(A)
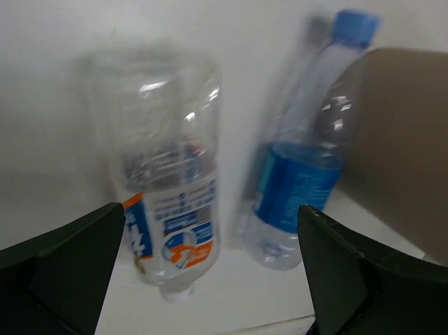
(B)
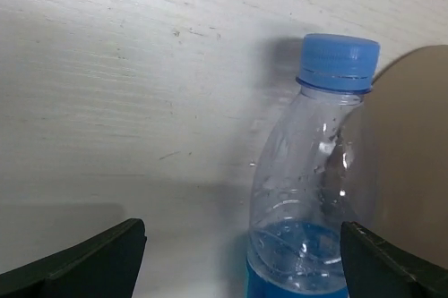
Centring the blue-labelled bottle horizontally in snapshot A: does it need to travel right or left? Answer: left
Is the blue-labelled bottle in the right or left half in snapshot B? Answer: right
